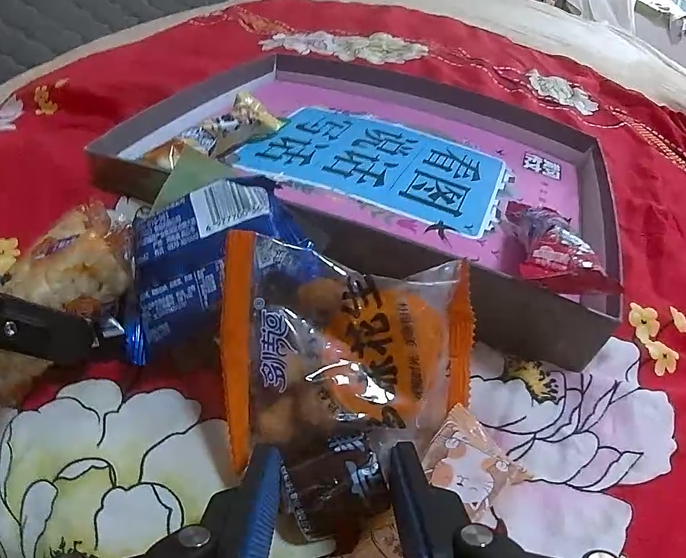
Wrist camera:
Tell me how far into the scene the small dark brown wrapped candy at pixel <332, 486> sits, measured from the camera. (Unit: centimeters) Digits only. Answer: 10.9
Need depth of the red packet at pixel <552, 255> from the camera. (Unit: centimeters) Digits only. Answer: 14.1
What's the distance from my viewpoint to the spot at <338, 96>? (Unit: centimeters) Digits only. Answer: 35.6
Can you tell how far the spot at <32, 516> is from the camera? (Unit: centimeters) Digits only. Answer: 9.9
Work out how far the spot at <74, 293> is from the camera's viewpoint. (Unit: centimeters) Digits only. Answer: 13.6
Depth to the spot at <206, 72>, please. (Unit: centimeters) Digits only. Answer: 37.6
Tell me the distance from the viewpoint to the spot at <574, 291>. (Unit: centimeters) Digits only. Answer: 14.1
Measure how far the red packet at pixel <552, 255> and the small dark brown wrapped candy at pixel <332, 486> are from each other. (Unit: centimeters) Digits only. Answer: 10.9
